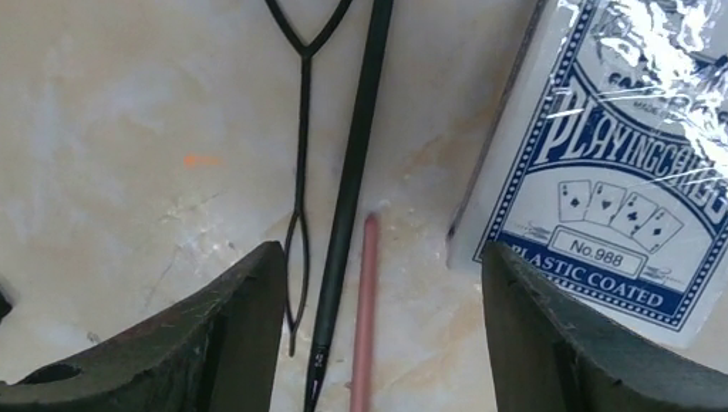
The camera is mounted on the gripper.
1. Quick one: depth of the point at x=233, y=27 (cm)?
15.9 cm
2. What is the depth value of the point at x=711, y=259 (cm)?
14.2 cm
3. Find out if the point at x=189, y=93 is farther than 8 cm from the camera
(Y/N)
Y
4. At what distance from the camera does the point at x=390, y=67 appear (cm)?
15.6 cm
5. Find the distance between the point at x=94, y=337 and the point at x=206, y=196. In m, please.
0.066 m
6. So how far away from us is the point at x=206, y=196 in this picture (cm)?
17.8 cm
